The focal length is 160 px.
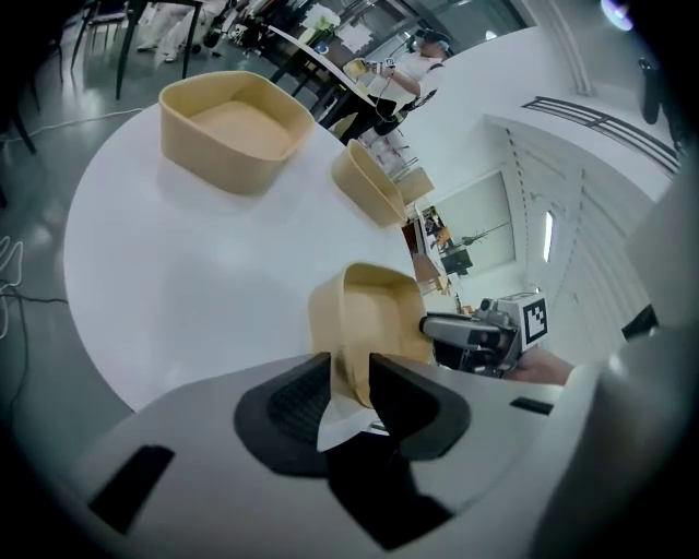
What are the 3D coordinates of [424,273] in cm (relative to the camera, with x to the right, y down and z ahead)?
(78.4, -2.9, 159.6)

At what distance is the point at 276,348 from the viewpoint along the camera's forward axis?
0.110 metres

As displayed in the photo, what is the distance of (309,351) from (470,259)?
5.550 m

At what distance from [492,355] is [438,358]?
82 millimetres

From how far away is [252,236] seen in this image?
0.120 metres

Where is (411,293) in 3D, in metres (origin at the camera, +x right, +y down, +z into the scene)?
(0.092, 0.024, 0.228)

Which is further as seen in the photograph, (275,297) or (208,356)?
(275,297)

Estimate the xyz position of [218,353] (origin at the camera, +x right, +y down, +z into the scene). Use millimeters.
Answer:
(-78, 47, 81)

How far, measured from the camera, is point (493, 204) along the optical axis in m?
2.971

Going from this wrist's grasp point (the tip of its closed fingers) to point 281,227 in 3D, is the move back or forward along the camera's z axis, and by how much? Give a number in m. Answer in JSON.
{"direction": "forward", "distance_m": 0.034}

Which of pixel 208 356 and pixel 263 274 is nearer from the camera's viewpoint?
pixel 208 356

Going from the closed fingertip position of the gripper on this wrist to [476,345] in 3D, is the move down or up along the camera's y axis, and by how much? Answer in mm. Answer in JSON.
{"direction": "down", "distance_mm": 34}

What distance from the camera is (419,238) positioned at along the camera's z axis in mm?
1578

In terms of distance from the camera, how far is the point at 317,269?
0.536 ft

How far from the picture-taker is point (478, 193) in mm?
2890

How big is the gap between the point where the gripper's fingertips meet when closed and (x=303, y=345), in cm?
4.7

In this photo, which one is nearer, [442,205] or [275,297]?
[275,297]

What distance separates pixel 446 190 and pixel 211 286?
411.2 centimetres

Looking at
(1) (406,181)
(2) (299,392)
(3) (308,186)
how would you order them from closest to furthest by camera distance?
(2) (299,392)
(3) (308,186)
(1) (406,181)

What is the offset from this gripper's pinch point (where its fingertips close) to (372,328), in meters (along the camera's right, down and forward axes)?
(0.023, 0.010, 0.086)

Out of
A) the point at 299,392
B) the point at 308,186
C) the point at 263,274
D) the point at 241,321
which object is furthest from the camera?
the point at 308,186

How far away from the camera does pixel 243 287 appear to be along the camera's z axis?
0.344 feet

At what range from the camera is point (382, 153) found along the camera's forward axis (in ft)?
7.822

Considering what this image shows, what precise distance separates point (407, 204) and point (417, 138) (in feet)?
4.573

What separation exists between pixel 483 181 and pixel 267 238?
14.422 feet

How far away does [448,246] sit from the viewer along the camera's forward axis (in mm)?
4141

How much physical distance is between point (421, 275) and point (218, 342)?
1.774 metres
